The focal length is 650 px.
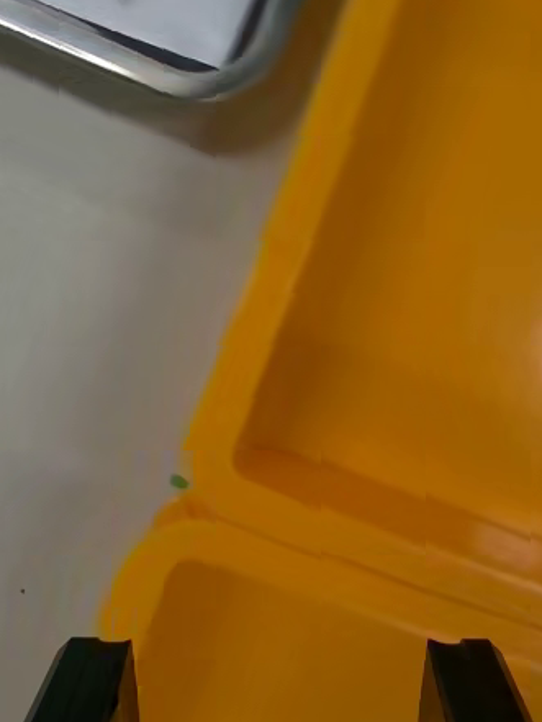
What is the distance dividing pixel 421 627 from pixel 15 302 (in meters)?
0.202

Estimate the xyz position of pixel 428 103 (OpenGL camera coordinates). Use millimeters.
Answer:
(69, 112, -277)

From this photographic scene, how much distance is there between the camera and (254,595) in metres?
0.284

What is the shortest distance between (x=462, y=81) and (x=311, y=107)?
0.342ft

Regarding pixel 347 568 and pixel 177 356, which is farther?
pixel 177 356

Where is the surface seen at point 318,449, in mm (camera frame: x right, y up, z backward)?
(21, -38, -282)

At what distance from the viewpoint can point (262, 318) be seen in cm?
21.4

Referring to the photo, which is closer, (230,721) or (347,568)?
(347,568)

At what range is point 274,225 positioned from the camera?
21.2 centimetres

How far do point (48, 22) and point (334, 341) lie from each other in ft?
0.596

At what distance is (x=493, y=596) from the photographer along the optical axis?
0.223 m

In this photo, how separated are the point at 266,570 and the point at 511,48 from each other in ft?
0.795

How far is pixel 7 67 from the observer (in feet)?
0.881

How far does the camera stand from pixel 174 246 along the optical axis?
10.92 inches

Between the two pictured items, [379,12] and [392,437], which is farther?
[392,437]

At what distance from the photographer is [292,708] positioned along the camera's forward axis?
0.287 metres

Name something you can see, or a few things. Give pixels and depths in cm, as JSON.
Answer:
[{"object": "pale matte table", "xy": [35, 362], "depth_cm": 27.2}]

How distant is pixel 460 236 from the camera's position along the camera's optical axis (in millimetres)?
281
